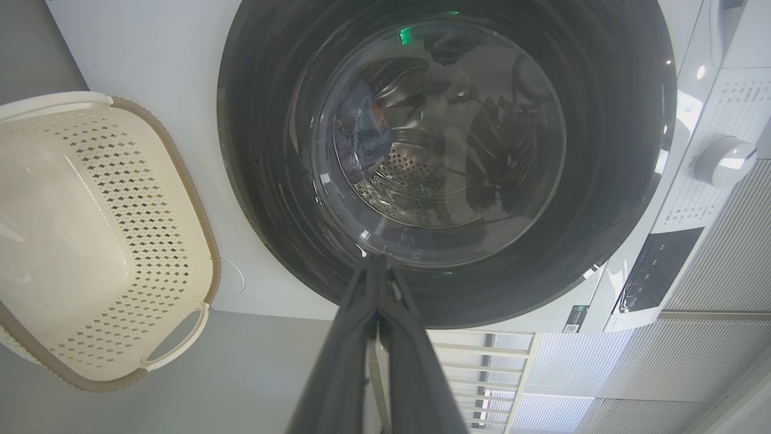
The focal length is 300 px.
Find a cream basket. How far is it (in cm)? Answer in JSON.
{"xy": [111, 258], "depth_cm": 40.9}
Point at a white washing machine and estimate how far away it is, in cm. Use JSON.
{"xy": [550, 248], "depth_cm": 33.9}
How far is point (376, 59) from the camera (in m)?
0.307
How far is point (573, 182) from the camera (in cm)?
30.7
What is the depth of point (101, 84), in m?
0.357
